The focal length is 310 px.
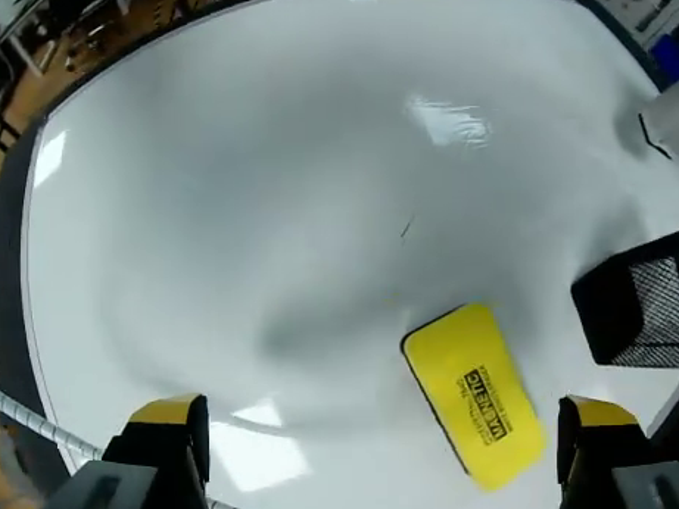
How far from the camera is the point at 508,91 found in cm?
21.8

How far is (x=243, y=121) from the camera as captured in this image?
0.685 ft

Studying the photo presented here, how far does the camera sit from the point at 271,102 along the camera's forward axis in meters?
0.21

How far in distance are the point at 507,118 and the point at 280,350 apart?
242mm

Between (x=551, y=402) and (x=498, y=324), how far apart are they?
0.240 ft

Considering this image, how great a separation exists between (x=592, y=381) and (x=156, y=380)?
0.31 metres

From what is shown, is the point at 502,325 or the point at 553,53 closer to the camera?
the point at 502,325

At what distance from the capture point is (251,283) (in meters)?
0.18

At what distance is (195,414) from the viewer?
80mm

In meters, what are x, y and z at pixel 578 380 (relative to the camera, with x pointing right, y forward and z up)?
(0.167, 0.159, -0.090)

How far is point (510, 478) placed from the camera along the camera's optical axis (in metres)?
0.12

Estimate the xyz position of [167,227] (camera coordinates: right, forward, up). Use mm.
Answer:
(-119, 189, 19)

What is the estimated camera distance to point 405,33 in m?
0.23

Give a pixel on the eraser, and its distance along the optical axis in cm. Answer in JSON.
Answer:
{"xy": [475, 390], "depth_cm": 13.7}

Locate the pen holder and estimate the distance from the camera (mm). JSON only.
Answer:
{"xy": [648, 296], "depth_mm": 128}

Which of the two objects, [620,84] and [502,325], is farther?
[620,84]

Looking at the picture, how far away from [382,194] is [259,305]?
0.10m

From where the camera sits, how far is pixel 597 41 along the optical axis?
10.36 inches

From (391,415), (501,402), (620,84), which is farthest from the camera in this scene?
(620,84)
